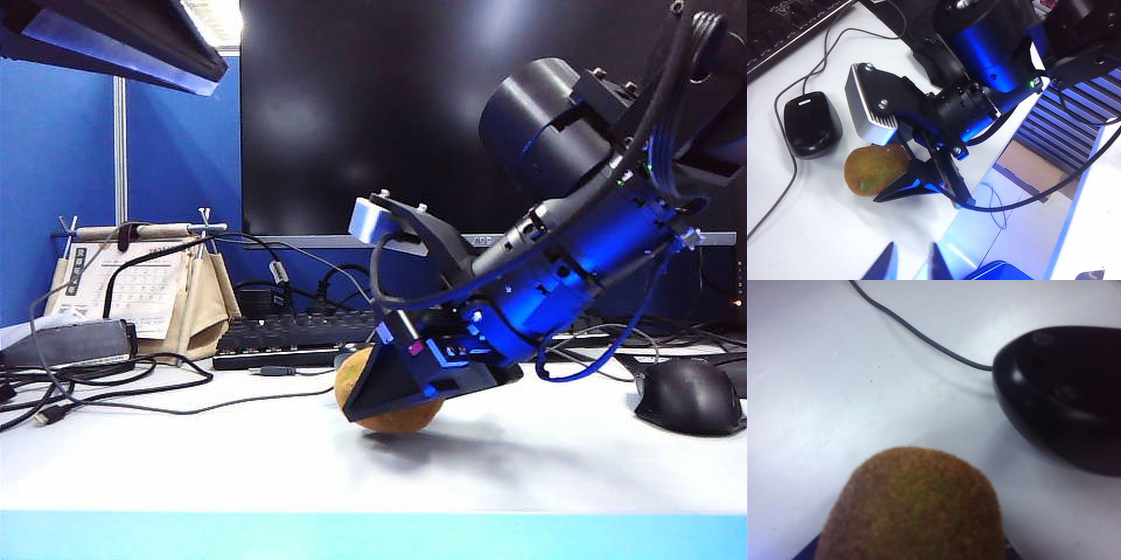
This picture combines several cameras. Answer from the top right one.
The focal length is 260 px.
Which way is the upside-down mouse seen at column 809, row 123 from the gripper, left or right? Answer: left
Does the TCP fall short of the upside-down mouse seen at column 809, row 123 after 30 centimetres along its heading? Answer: no
